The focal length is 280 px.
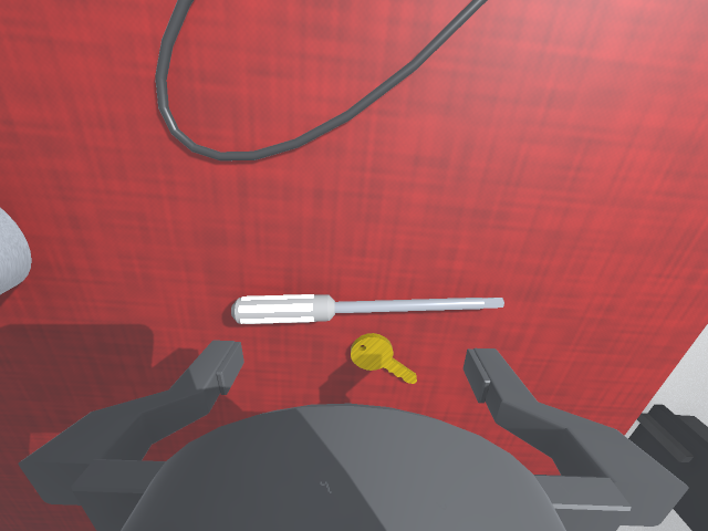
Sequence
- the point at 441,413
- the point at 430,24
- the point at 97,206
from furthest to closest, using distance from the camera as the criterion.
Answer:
the point at 441,413 > the point at 97,206 > the point at 430,24

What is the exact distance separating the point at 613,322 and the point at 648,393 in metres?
0.07

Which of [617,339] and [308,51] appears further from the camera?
[617,339]

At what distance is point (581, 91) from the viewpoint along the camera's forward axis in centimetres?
10.9

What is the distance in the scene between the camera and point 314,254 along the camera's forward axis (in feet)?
0.45

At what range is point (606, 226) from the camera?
0.13 metres

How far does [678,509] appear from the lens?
136.0cm

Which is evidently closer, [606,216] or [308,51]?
[308,51]

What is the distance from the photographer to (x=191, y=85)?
106 mm

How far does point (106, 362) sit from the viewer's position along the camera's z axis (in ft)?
0.53

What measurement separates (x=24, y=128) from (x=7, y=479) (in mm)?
260

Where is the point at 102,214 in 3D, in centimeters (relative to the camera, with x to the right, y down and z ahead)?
(-11.2, -2.3, 12.6)

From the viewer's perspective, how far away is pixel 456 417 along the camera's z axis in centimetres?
18.4

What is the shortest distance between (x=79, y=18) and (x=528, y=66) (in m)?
0.16

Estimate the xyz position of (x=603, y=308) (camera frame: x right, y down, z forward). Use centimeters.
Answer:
(13.2, 2.3, 15.0)

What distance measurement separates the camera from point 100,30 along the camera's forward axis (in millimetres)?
99

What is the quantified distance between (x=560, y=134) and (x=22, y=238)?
239mm
